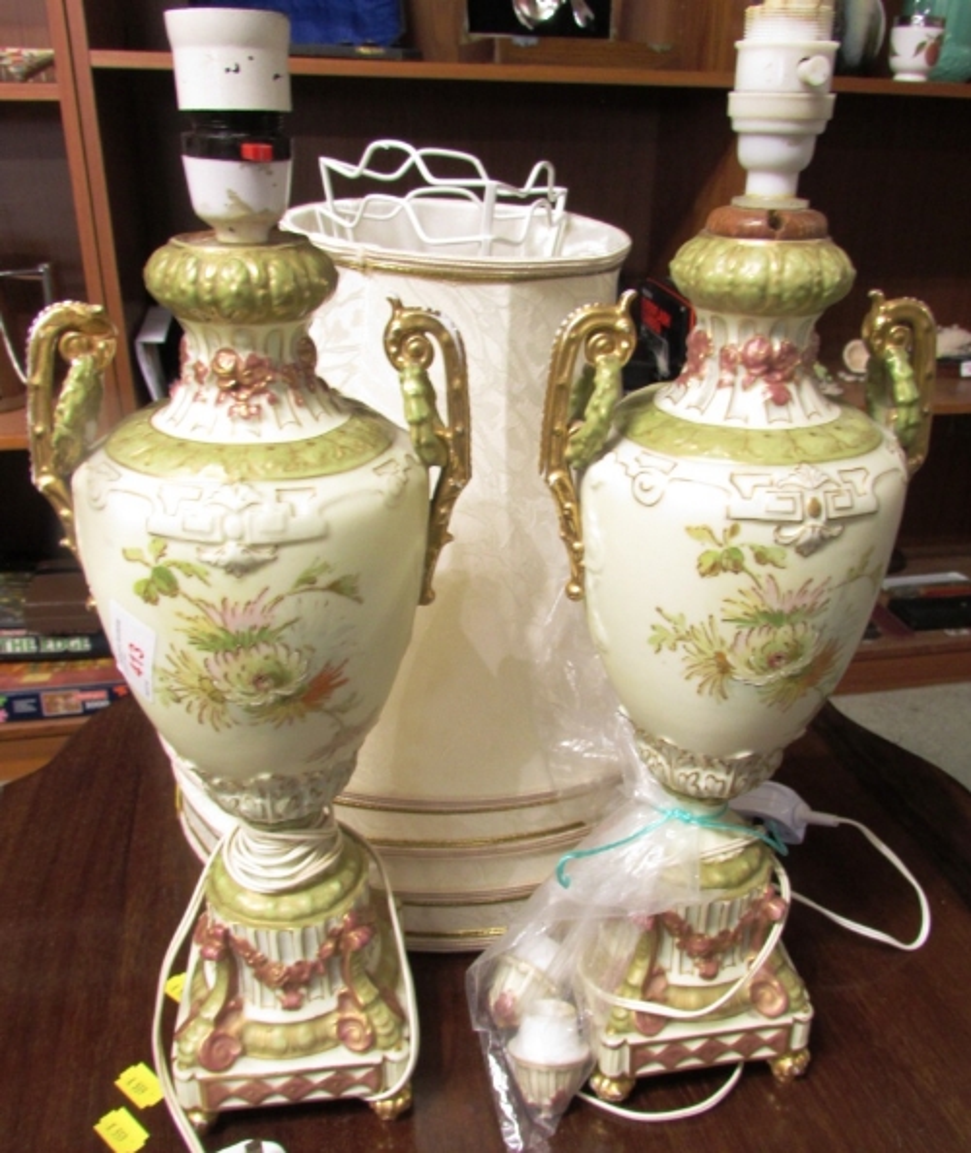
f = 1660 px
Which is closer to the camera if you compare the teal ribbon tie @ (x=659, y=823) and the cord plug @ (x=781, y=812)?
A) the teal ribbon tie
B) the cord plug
A) the teal ribbon tie
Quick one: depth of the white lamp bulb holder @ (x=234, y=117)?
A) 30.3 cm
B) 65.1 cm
B) 65.1 cm
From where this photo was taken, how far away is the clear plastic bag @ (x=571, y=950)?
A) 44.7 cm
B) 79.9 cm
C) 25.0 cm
B) 79.9 cm
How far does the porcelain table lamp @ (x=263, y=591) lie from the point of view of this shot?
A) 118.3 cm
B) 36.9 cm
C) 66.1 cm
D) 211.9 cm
C) 66.1 cm
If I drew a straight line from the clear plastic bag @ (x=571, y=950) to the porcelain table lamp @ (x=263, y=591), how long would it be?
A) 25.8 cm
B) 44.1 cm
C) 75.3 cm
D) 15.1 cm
A) 25.8 cm
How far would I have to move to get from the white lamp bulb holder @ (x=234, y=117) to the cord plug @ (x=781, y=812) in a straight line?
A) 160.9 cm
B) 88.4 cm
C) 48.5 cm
C) 48.5 cm
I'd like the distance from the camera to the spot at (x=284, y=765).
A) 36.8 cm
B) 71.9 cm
B) 71.9 cm
